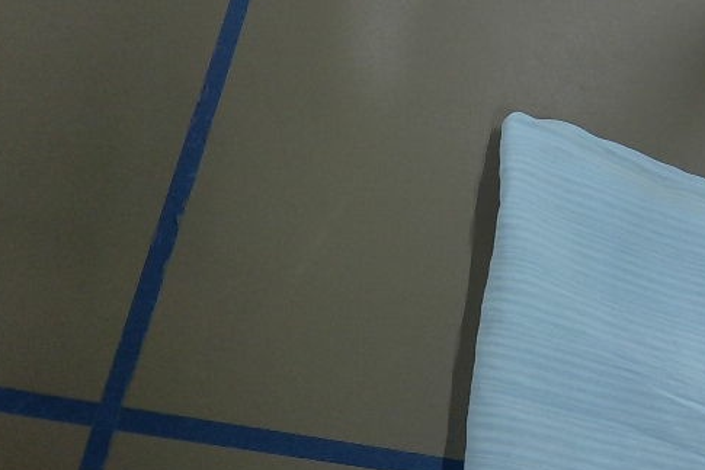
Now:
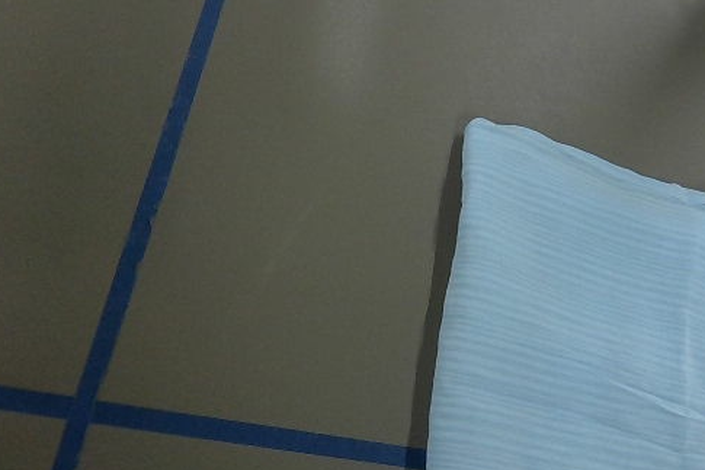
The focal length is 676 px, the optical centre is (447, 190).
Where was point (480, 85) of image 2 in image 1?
[517, 78]
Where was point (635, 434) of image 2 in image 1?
[683, 446]
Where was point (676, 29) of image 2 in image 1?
out of view
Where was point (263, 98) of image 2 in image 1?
[294, 91]
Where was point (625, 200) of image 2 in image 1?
[670, 198]
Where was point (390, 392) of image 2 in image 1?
[426, 400]
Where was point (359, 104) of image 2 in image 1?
[393, 97]
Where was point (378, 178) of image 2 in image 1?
[412, 175]
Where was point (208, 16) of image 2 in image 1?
[236, 7]
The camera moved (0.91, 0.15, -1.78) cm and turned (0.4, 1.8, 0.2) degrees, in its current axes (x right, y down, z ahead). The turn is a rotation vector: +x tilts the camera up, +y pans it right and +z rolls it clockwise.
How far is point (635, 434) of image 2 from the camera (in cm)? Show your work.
In image 1: (683, 446)
Lens distortion: small
Without the rotation = (683, 446) rotated by (-0.4, -1.8, -0.2) degrees = (661, 448)
Parallax in x = 661 - 635 = 26 px
Pixels from centre = 661 - 447 = 214 px
Depth = (focal length × move right - pixels from centre × move ahead) / parallax = (676 × 0.91 - 214 × (-1.78)) / 26 = (615.16 - (-380.92)) / 26 = 996.08 / 26 = 38.3 cm
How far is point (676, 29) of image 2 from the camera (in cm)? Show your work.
In image 1: out of view, so can't triangulate
Depth by eye ≈ 51.6 cm
